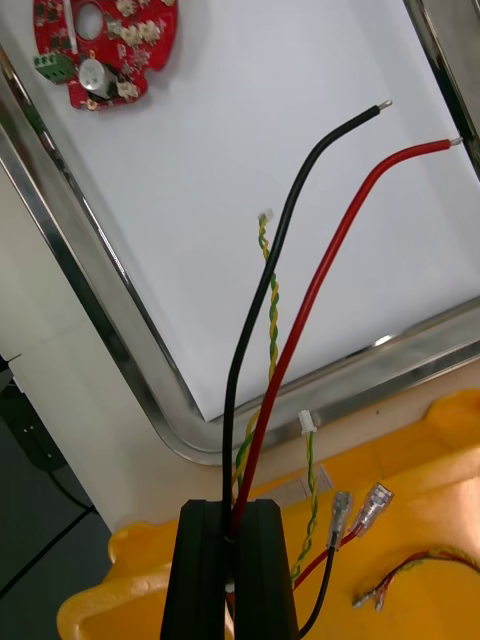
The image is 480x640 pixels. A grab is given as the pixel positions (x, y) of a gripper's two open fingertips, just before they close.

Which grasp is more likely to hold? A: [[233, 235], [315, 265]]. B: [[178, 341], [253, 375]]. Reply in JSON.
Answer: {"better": "A", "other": "misses"}

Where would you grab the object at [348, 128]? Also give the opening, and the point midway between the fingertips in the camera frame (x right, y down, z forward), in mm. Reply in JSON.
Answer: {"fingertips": [[242, 184], [337, 231]], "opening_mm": 44, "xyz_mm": [24, -47, 165]}

